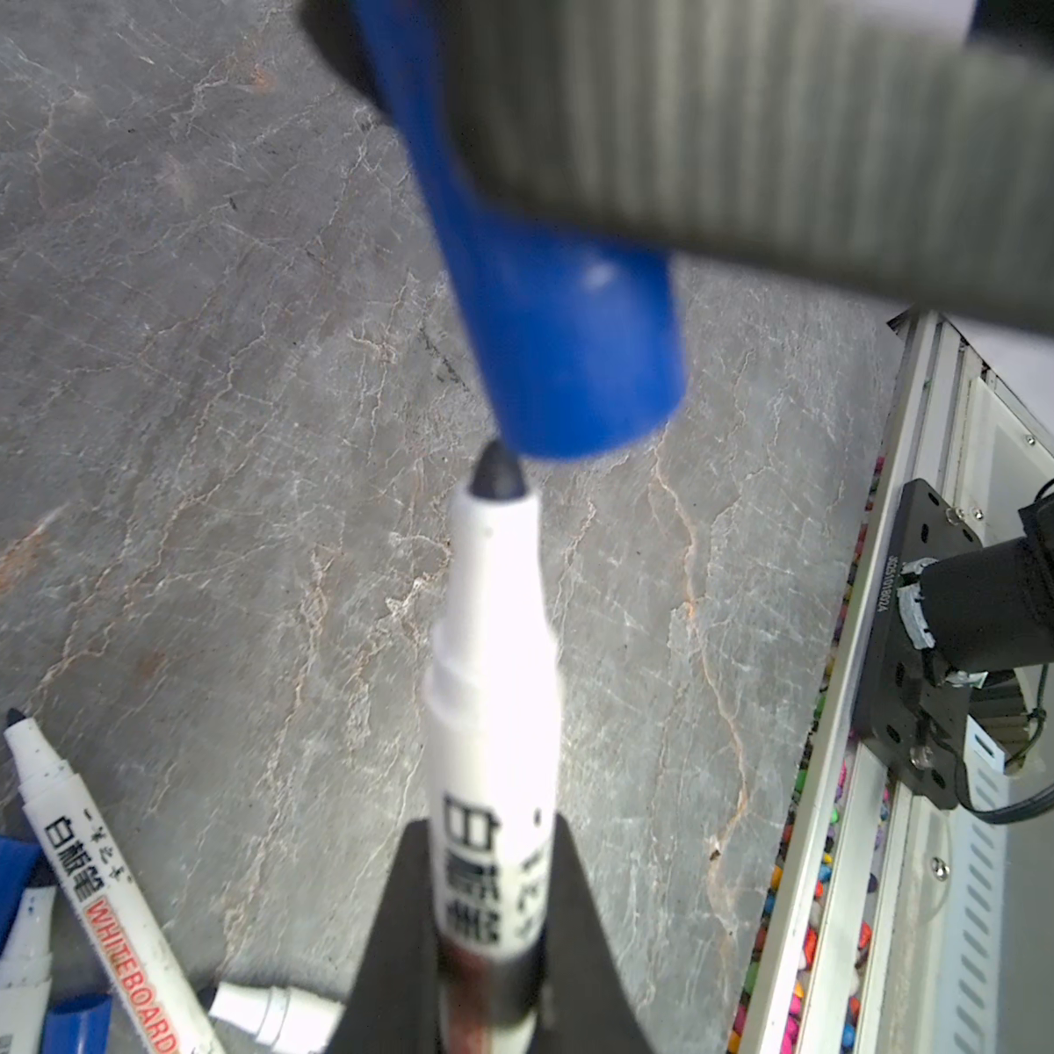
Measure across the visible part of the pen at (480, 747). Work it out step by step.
Physical size ≈ 1.3 cm
Edge pixels: (425, 747), (559, 747)
Size in the image = 559 - 425 = 134 px
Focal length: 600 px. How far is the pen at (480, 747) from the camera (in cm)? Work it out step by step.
Distance = focal length * physical size / size in the image = 600 * 1.3 / 134 = 5.8 cm
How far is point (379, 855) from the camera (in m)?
0.20
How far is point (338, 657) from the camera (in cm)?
21.1
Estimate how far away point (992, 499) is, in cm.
45.8
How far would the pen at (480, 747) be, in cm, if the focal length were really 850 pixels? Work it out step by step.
Distance = focal length * physical size / size in the image = 850 * 1.3 / 134 = 8.2 cm
